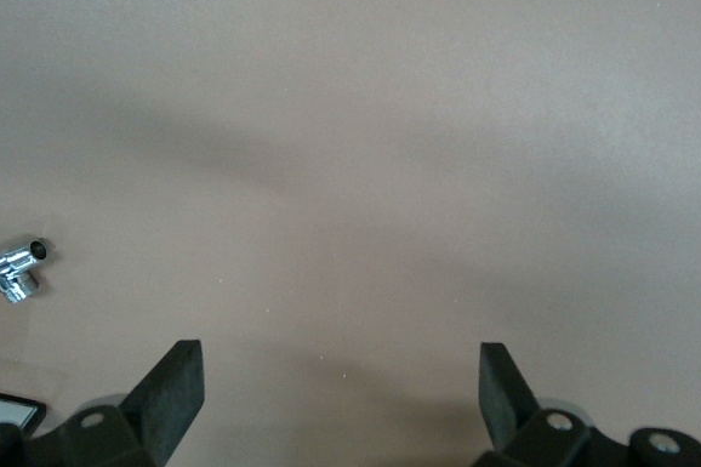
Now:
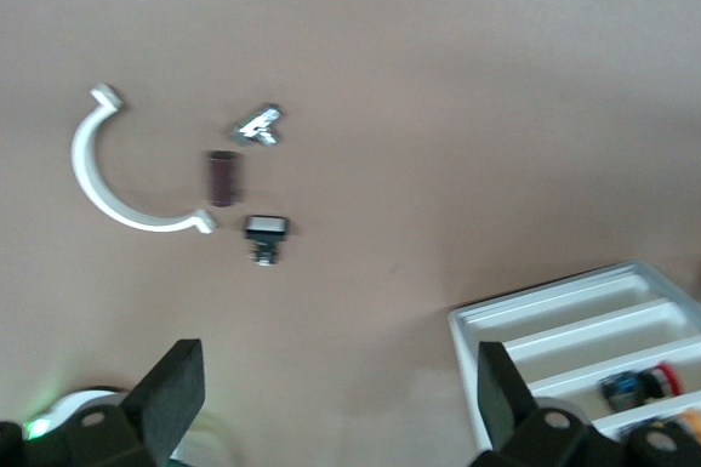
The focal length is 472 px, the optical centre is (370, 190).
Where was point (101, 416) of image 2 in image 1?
on the gripper
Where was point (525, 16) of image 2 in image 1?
[450, 188]
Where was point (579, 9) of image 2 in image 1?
[532, 192]
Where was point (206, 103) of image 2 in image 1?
out of view
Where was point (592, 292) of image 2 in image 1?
out of view
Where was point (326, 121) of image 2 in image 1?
[124, 280]
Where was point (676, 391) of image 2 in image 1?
out of view
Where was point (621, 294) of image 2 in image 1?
out of view
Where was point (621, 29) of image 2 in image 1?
[591, 232]
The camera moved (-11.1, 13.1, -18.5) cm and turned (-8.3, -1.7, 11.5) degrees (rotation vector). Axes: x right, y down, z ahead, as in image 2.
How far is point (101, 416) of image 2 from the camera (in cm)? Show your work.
Same point in image 1: it moves with the camera, so can't triangulate
Depth by eye ~ 10.5 cm
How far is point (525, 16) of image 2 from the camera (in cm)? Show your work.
Same point in image 1: (450, 188)
Lens distortion: small
Without the rotation = (450, 188) rotated by (8.3, 1.7, -11.5) degrees = (457, 102)
Shift in y = 102 - 16 = 86 px
Pixels from centre = 102 - 190 = -88 px
Depth = (focal length * move down - pixels from centre * move ahead) / shift = (472 * 13.1 - (-88) * (-18.5)) / 86 = (6183.2 - 1628) / 86 = 4555.2 / 86 = 53.0 cm
